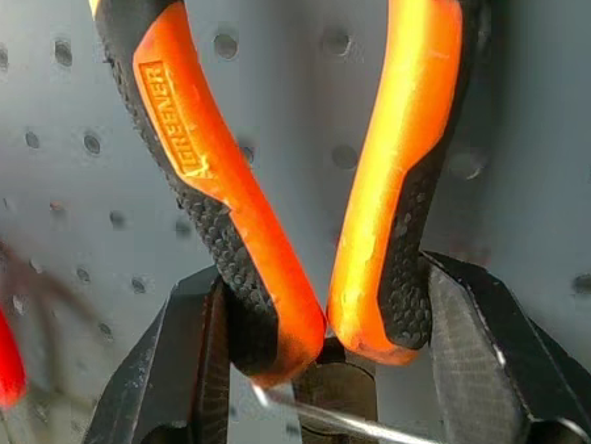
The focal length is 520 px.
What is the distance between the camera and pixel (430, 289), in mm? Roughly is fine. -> 95 mm
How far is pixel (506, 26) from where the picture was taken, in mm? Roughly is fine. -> 87 mm
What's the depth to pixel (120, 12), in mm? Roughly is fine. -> 68 mm
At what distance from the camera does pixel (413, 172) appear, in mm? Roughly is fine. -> 76 mm
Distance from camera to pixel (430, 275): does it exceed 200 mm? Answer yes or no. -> no
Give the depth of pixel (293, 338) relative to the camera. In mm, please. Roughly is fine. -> 84 mm
